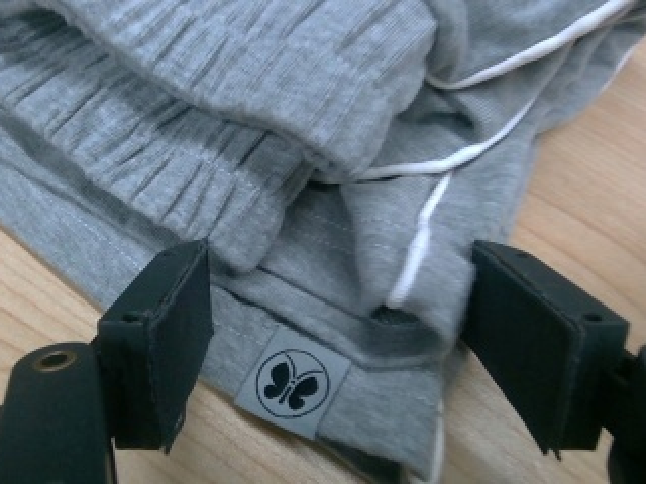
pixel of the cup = can't see any cup
sensor-to-white drawstring at (467,154) distance = 10.3cm
sensor-to-cloth at (229,91) distance = 9.5cm
Distance (the point at (622,311), the point at (352,55)) = 10.0cm
the point at (519,130) camera distance = 11.3cm
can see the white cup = no
butterfly label pixel = (291,382)
